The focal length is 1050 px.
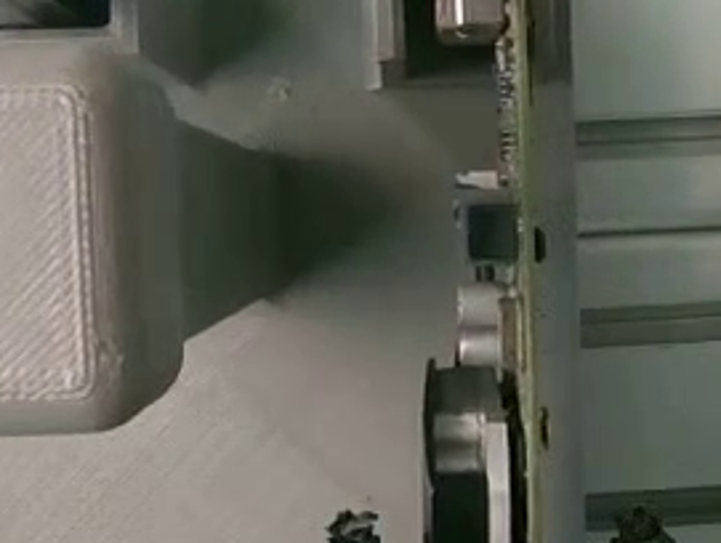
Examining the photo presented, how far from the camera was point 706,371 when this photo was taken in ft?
0.718

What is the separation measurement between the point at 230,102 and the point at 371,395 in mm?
67

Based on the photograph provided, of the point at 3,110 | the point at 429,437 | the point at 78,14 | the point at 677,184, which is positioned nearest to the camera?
the point at 3,110

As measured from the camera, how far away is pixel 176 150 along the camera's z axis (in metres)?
0.092

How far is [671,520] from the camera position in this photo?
0.221m

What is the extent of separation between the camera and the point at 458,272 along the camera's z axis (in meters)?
0.217

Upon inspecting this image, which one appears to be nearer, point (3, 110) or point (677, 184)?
point (3, 110)

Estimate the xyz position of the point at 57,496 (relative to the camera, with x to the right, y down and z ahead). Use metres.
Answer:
(-0.062, 0.046, 0.223)

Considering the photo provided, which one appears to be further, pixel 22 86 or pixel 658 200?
pixel 658 200

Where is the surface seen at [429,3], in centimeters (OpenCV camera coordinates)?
(1.2, -4.6, 17.9)

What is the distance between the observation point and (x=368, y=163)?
0.216 meters

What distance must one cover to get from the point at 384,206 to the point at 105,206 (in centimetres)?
14.1

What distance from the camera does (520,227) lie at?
13.7 centimetres

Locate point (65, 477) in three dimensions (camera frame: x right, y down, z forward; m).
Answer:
(-0.060, 0.042, 0.223)

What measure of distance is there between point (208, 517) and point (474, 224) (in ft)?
0.350

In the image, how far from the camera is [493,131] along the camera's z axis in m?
0.215

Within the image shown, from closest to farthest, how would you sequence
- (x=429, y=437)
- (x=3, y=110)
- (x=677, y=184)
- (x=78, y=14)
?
(x=3, y=110), (x=429, y=437), (x=78, y=14), (x=677, y=184)

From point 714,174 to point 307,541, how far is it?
0.378 ft

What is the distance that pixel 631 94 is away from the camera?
0.711 feet

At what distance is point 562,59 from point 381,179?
45mm

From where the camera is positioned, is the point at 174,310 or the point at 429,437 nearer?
the point at 174,310

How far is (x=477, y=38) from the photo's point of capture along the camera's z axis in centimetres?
14.5
